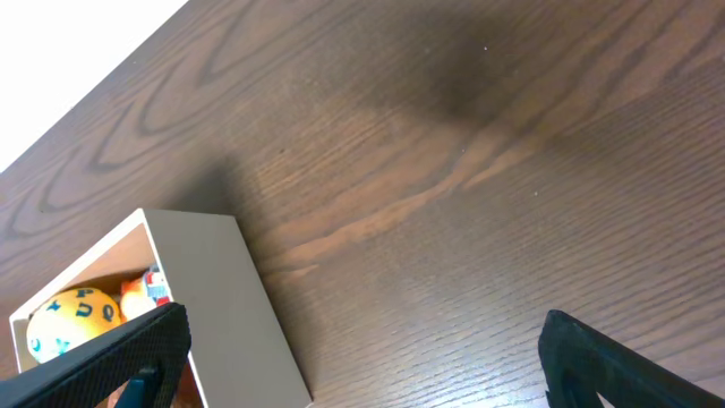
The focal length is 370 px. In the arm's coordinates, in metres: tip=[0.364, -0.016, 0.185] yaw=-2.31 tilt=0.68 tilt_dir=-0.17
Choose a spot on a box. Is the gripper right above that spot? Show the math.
Box: pixel (242, 364)
Where the gripper would land: (466, 280)
Offset right in the picture ≈ -0.151 m
Offset up in the picture ≈ -0.060 m
Picture right, in the arm's axes = (cos(yaw), sin(yaw)) = (cos(-2.31), sin(-2.31)) = (-0.674, -0.739)
Picture up, in the arm's axes = (-sin(yaw), cos(yaw)) = (0.739, -0.674)
Move = offset right · picture right + offset up · picture up = -0.151 · (-0.674, -0.739) + (-0.060) · (0.739, -0.674) = (0.057, 0.152) m
New position = tip + move = (0.364, -0.016) + (0.057, 0.152) = (0.421, 0.136) m
Length of the move = √(0.057² + 0.152²) = 0.162 m
Lined up (within 0.02 m)? 0.162 ≥ 0.02, so no
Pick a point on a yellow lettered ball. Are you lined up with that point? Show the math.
Yellow lettered ball: pixel (76, 316)
Where the gripper would land: (466, 280)
Offset right in the picture ≈ -0.292 m
Offset up in the picture ≈ -0.032 m
Picture right, in the arm's axes = (cos(yaw), sin(yaw)) = (cos(-2.31), sin(-2.31)) = (-0.674, -0.739)
Picture up, in the arm's axes = (-sin(yaw), cos(yaw)) = (0.739, -0.674)
Move = offset right · picture right + offset up · picture up = -0.292 · (-0.674, -0.739) + (-0.032) · (0.739, -0.674) = (0.173, 0.237) m
New position = tip + move = (0.364, -0.016) + (0.173, 0.237) = (0.537, 0.221) m
Length of the move = √(0.173² + 0.237²) = 0.293 m
Lined up (within 0.02 m)? 0.293 ≥ 0.02, so no
